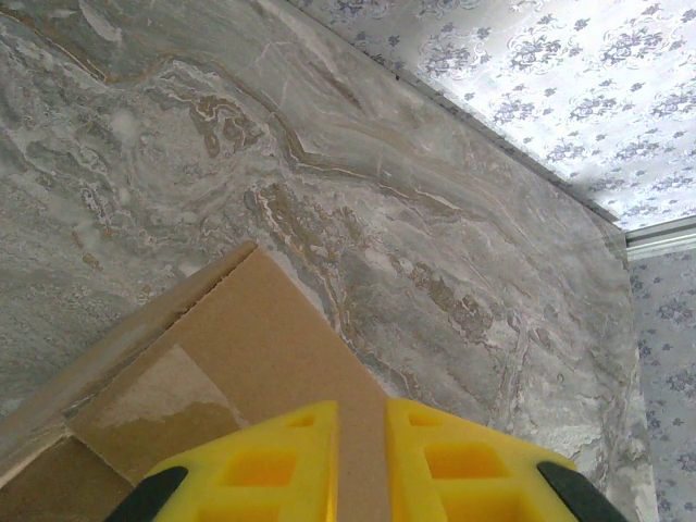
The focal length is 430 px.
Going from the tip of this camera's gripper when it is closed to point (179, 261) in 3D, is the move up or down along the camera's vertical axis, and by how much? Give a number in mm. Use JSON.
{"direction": "up", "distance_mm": 35}

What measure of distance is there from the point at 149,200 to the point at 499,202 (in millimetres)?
388

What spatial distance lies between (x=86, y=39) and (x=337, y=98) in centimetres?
19.6

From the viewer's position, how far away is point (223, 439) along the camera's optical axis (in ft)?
0.233

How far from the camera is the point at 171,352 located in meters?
0.102

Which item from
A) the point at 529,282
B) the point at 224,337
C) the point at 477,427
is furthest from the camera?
the point at 529,282

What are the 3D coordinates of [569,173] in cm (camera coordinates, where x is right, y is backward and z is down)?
(31.3, -61.4, -12.8)

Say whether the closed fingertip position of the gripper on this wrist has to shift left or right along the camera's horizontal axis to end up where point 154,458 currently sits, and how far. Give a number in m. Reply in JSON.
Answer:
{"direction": "left", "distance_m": 0.045}

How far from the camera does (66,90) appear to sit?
255 mm

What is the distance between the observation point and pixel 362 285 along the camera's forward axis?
360mm

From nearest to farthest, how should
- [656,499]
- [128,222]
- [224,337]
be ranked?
[224,337]
[128,222]
[656,499]

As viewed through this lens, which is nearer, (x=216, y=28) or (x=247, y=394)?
(x=247, y=394)

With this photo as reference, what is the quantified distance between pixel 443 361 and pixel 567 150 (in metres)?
0.357

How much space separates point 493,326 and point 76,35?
42.8 centimetres

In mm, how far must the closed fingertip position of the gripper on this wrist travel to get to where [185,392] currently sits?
43

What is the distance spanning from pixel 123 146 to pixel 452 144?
0.338 m

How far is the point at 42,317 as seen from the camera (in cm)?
22.5

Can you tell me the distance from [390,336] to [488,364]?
13.3cm

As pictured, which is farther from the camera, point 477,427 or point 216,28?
point 216,28

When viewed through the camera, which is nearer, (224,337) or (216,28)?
(224,337)

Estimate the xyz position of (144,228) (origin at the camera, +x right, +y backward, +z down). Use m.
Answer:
(-0.131, -0.265, -0.020)

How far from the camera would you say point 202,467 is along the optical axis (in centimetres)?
6.3

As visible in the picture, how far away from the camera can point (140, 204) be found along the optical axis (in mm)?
267

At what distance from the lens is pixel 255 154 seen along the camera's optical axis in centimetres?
32.3

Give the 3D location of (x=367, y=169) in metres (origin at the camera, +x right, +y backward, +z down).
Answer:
(0.013, -0.390, -0.085)

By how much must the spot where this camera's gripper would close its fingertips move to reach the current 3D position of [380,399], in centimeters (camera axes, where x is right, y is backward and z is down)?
(0.8, -5.3, 1.2)

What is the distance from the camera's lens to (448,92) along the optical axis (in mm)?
490
